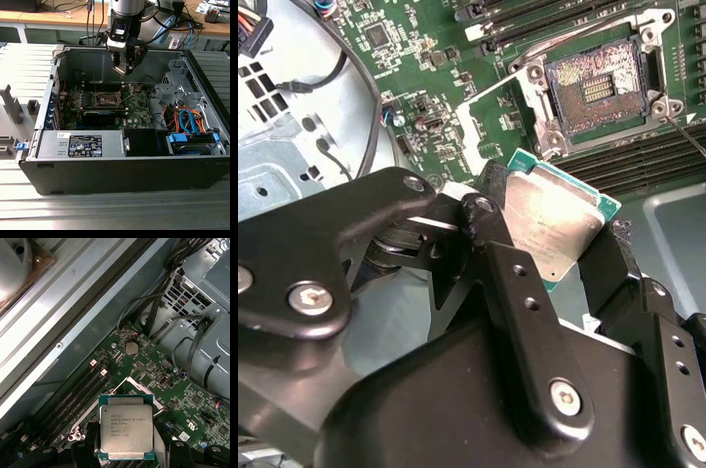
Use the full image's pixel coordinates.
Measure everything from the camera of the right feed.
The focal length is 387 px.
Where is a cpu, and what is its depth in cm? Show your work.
Pixel: (551, 229)
Endpoints: (506, 181), (586, 247)
Apparent span = √((586 - 506)² + (247 - 181)²) = 104 px
True span ≈ 4.1 cm
Distance from the camera = focal length · true span / apparent span = 387 · 4.1 / 104 = 15.3 cm
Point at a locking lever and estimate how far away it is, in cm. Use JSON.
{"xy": [699, 145], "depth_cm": 26.9}
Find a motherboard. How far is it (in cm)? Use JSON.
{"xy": [411, 59], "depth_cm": 24.2}
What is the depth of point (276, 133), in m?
0.19
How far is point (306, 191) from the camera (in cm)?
20.4
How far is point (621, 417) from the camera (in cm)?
7.3
